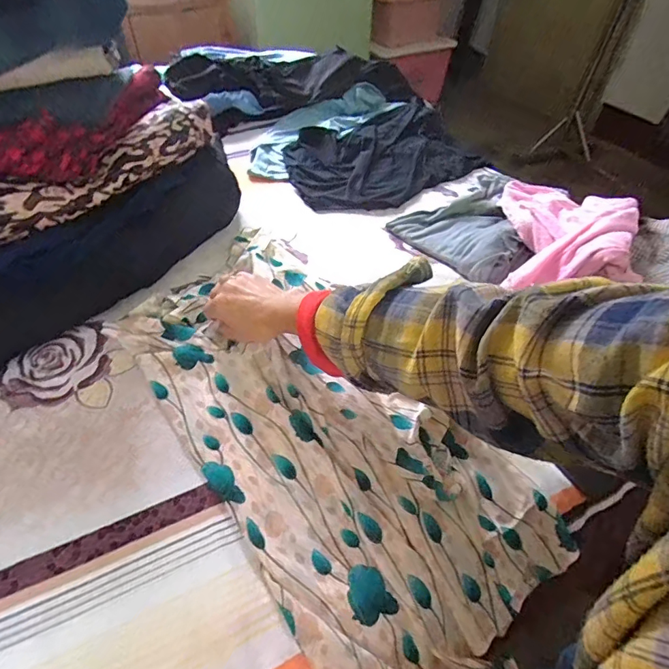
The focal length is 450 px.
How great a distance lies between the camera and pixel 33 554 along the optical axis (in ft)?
1.32

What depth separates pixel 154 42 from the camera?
73.61 inches

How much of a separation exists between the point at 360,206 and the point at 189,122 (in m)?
0.32

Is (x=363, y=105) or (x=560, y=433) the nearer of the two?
(x=560, y=433)

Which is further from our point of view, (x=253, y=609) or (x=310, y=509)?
(x=310, y=509)

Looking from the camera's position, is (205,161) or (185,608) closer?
(185,608)

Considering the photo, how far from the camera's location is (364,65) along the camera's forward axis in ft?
3.63

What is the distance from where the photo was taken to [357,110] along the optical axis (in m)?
1.11

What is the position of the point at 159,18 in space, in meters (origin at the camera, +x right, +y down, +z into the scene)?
(-0.714, -1.285, 1.813)

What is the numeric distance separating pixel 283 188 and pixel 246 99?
0.34 metres

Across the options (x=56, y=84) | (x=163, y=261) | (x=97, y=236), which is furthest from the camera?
(x=163, y=261)

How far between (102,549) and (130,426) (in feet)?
0.40

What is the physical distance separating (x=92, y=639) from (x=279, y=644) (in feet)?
0.51

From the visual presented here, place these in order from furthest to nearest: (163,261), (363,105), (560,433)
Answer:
(363,105), (163,261), (560,433)

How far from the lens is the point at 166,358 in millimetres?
531

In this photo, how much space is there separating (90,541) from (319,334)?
28.6 centimetres

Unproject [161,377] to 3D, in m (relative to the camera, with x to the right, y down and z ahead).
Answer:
(-0.202, 0.050, 0.520)

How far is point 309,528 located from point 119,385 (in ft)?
0.91

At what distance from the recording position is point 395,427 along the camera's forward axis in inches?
18.95

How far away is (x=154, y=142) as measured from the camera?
24.62 inches

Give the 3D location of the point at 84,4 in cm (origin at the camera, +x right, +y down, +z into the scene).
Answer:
(-26.7, -35.3, 47.6)

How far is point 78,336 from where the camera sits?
58.4 cm

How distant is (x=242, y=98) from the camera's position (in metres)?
1.03
